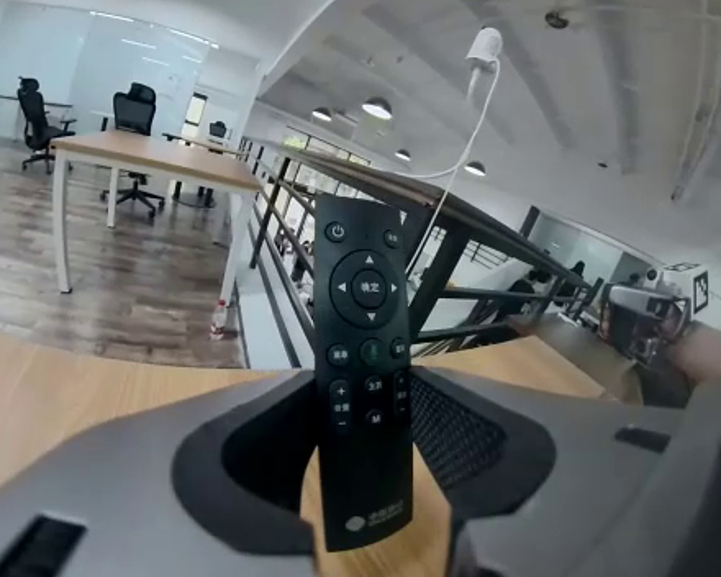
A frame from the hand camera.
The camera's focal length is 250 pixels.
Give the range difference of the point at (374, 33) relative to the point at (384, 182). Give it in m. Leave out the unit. 2.20
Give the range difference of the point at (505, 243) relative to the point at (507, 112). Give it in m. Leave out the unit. -3.16
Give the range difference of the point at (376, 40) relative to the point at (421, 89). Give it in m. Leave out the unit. -1.21
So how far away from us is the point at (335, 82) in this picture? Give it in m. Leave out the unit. 5.01
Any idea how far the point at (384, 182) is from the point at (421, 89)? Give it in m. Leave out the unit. 5.49
